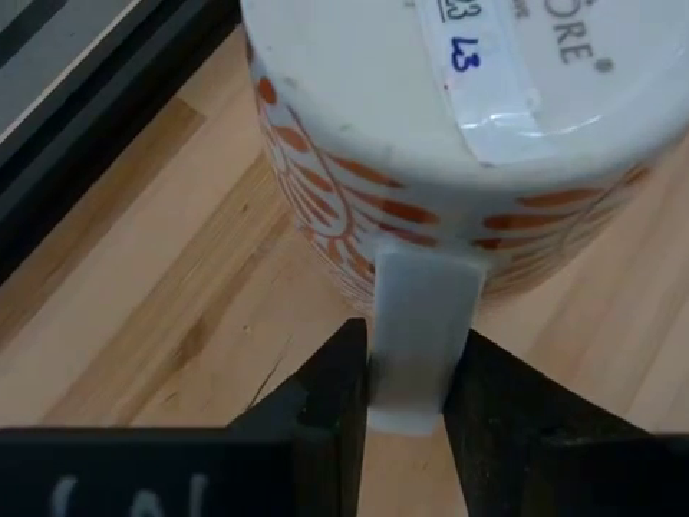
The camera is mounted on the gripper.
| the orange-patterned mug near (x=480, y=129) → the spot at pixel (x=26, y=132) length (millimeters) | 146 |
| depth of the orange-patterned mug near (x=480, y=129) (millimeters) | 54 |
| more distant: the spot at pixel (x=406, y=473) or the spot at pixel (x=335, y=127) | spot at pixel (x=406, y=473) |
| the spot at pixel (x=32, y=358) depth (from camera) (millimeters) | 146 |
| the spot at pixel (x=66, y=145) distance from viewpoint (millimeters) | 147 |
